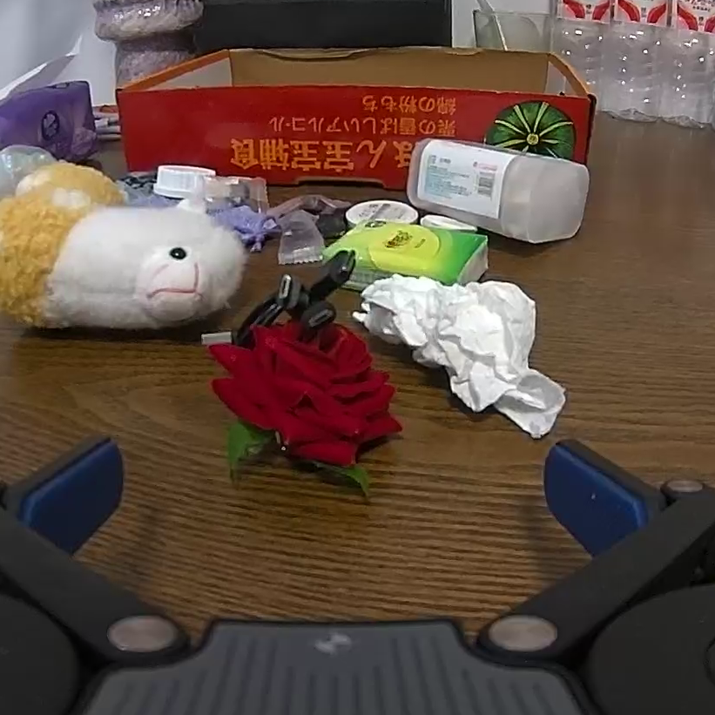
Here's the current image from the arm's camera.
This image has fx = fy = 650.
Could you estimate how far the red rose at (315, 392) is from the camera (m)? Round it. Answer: 0.18
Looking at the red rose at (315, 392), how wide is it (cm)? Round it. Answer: 4
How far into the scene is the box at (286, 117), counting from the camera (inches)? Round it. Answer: 16
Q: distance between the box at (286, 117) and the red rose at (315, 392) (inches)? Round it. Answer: 11
